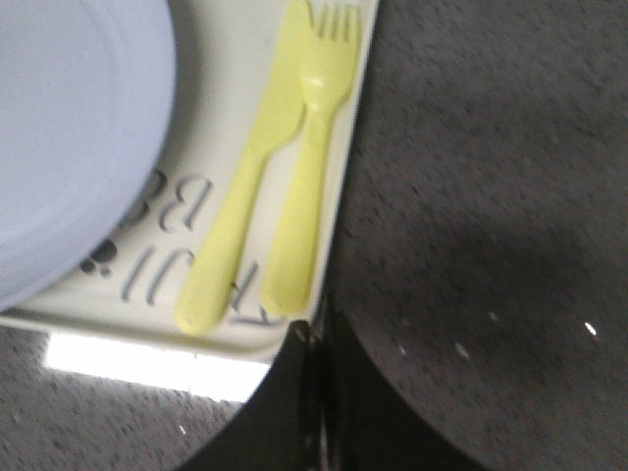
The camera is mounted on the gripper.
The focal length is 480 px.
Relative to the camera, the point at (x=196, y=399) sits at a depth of 224 millimetres.
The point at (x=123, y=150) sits 234 millimetres from the camera.
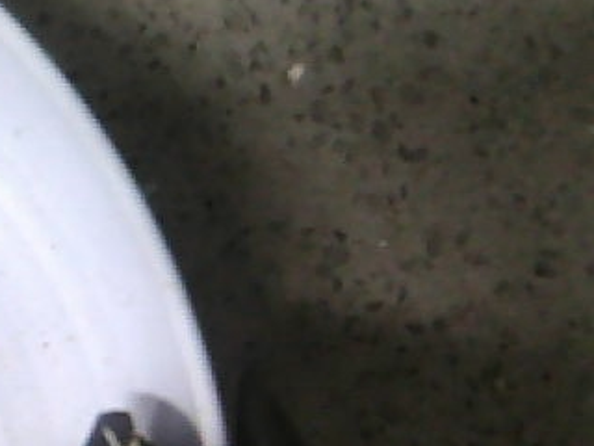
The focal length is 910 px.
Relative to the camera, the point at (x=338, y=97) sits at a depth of 144 millimetres.
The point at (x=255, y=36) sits 146 millimetres from the camera.
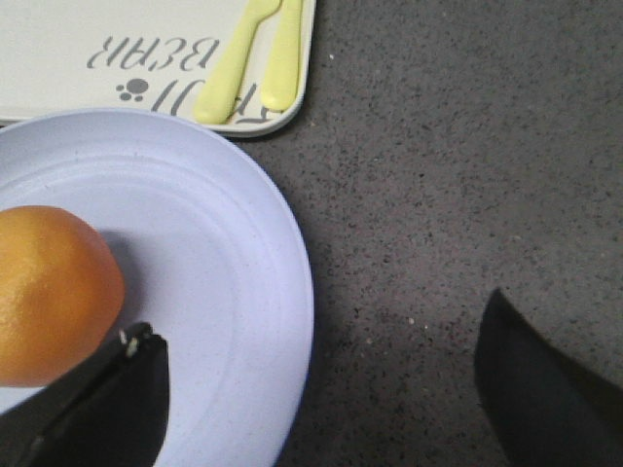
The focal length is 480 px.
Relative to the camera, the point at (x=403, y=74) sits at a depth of 298 millimetres.
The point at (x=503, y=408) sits 102 millimetres from the camera.
